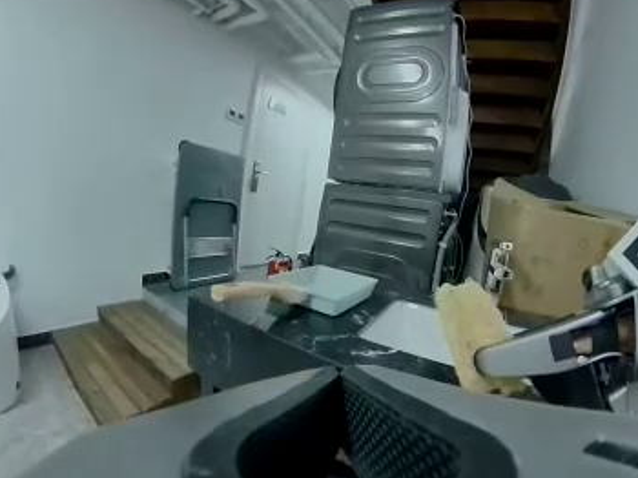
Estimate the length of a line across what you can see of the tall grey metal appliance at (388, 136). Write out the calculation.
Real span ≈ 55.1 cm
Edge pixels: (333, 129), (467, 147)
Span in pixels = √((467 - 333)² + (147 - 129)²) = 135 px
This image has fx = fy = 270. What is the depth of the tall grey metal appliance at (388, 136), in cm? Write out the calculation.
Distance = focal length · real span / span in pixels = 270 · 55.1 / 135 = 110.2 cm
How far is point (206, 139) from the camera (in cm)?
217.9
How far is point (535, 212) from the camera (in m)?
0.610
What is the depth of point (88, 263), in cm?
145.4
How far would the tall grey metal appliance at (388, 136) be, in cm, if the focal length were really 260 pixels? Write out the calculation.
Distance = focal length · real span / span in pixels = 260 · 55.1 / 135 = 106.1 cm
